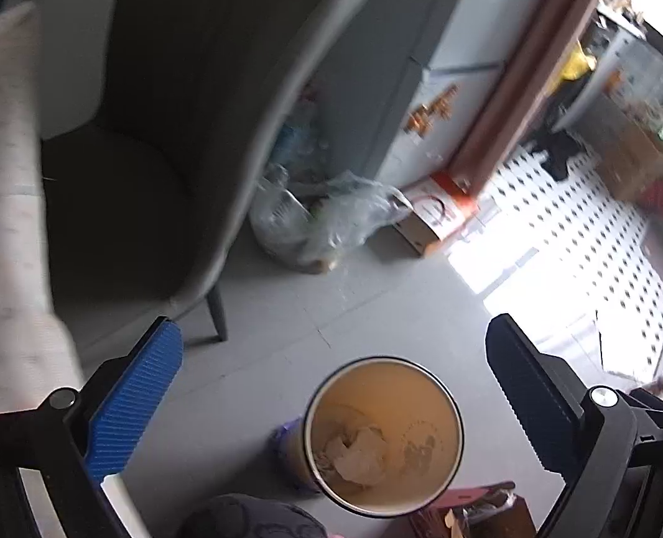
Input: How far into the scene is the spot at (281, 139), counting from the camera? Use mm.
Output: Approximately 911 mm.
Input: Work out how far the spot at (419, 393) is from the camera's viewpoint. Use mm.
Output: About 584 mm.
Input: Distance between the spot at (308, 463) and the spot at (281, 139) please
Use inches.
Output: Just about 29.3 in.
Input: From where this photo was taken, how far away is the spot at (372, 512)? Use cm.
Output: Somewhere near 43.4 cm.
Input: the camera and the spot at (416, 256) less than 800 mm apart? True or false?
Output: false
